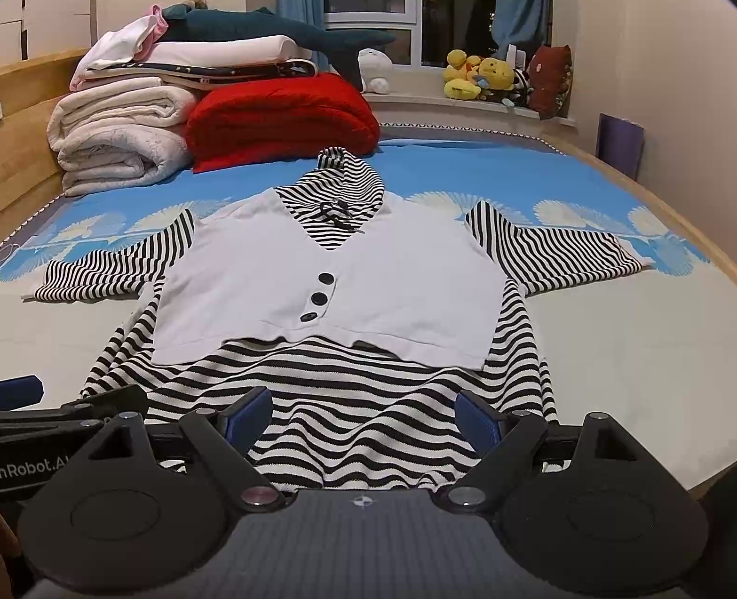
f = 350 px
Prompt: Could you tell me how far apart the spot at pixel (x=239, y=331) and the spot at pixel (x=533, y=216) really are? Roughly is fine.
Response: About 62 cm.

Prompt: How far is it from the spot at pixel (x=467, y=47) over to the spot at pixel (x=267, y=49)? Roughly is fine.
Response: About 162 cm.

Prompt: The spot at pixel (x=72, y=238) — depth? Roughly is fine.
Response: About 65 cm.

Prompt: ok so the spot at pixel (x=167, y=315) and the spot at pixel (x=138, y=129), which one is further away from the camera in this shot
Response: The spot at pixel (x=138, y=129).

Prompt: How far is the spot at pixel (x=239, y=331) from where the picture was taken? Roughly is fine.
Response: About 37 cm.

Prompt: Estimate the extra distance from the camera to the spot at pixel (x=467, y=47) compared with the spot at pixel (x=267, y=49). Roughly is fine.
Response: About 97 cm.

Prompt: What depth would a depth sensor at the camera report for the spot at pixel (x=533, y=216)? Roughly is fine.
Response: About 68 cm.

